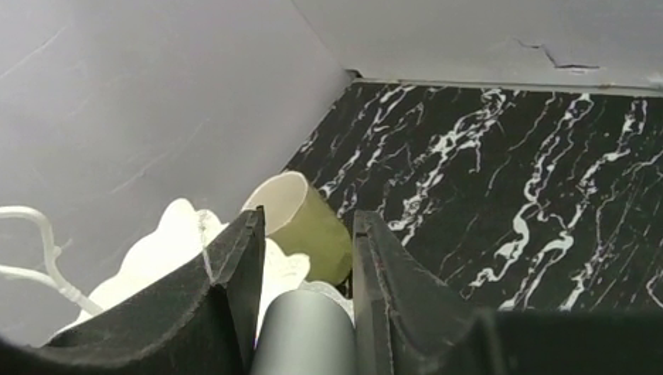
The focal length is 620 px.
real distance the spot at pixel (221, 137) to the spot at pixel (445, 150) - 13.0 inches
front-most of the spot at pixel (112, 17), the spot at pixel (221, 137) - The spot at pixel (112, 17)
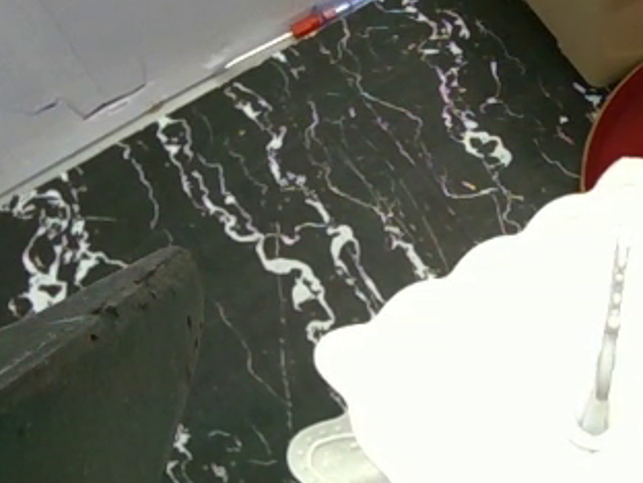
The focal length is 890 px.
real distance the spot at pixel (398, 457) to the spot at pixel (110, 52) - 19.4 inches
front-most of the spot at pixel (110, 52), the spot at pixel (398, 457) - The spot at pixel (398, 457)
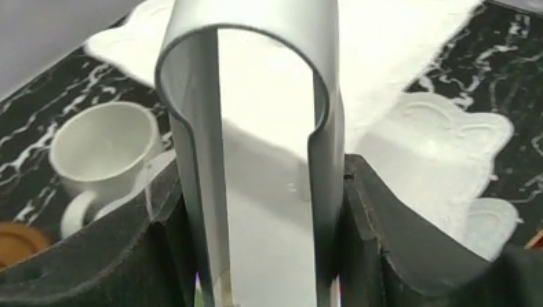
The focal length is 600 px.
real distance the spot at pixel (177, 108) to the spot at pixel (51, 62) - 29.2 inches
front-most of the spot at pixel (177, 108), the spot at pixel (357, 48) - The spot at pixel (177, 108)
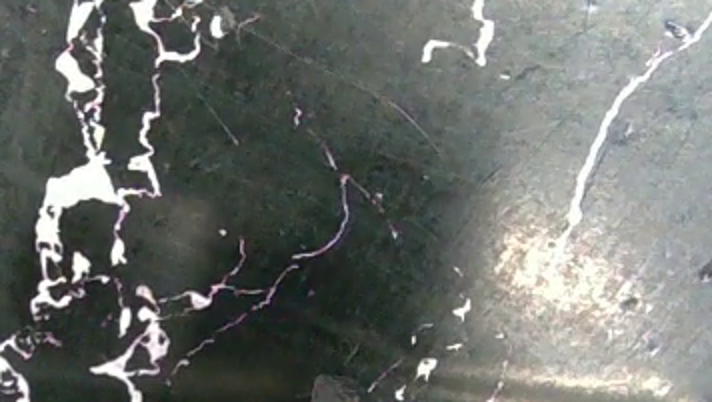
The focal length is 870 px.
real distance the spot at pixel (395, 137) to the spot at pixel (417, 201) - 0.5 inches
